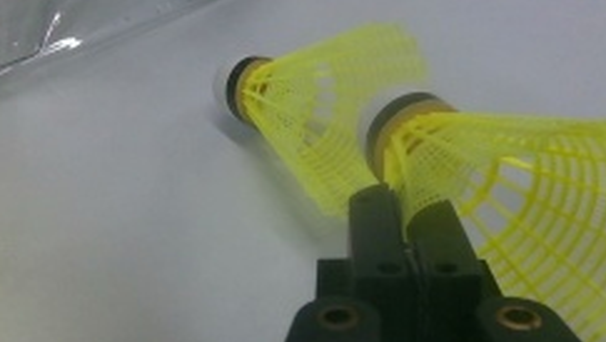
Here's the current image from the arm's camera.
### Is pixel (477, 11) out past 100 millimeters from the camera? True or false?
True

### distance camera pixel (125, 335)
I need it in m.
The camera is 0.166 meters from pixel (125, 335).

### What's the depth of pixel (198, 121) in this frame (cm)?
Approximately 23.0 centimeters.

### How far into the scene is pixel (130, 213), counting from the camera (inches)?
Roughly 7.8 inches from the viewpoint.

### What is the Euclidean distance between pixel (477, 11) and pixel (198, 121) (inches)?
I'd say 6.0 inches.

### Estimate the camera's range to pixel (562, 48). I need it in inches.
Pixel (562, 48) sits about 9.8 inches away.

